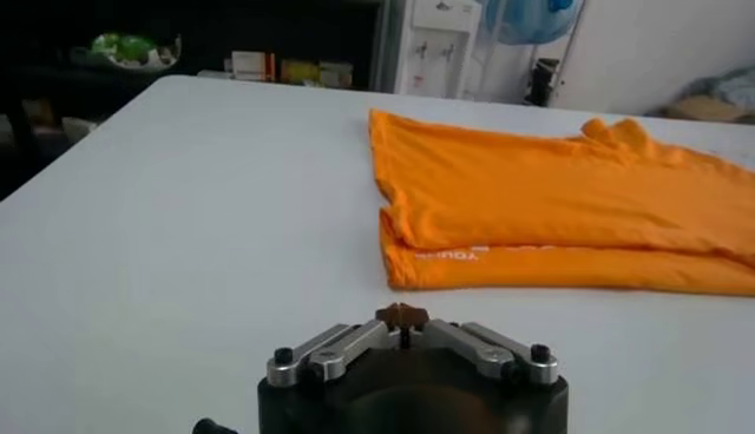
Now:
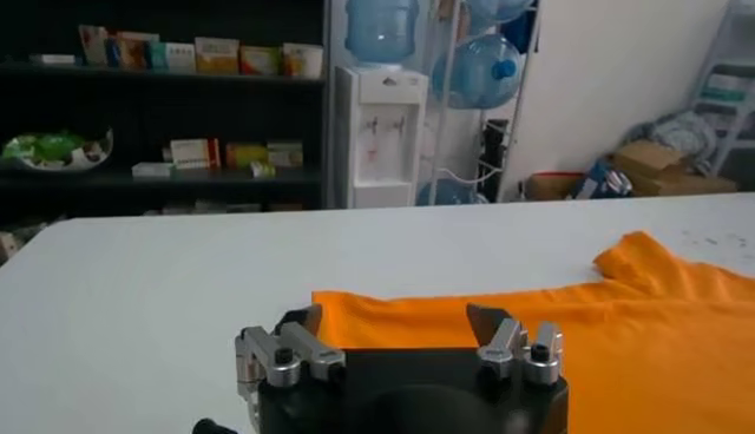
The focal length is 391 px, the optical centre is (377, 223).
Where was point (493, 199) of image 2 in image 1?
hidden
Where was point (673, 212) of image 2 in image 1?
[686, 131]
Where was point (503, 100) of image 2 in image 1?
[556, 35]
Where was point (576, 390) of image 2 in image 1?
[548, 206]
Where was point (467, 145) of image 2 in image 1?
[514, 85]
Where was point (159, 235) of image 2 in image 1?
[244, 92]
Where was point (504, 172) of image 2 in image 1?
hidden
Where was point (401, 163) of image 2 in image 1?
[446, 92]
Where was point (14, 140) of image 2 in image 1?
[101, 37]
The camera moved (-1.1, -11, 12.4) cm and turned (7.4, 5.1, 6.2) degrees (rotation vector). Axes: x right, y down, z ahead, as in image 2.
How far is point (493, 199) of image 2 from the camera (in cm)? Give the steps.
Match in image 1: hidden, so can't triangulate
Estimated depth ≈ 183.1 cm
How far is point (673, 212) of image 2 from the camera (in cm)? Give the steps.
Match in image 1: (686, 131)
Lens distortion: small
Without the rotation = (686, 131) rotated by (-7.4, -5.1, -6.2) degrees = (618, 159)
Parallax in x = 618 - 673 = -55 px
Pixels from centre = 618 - 377 = 241 px
Depth = (focal length · move right - pixels from centre · move ahead) / parallax = (391 · (-1.1) - 241 · 12.4) / (-55) = (-430.1 - 2988.4) / (-55) = -3418.5 / (-55) = 62.2 cm
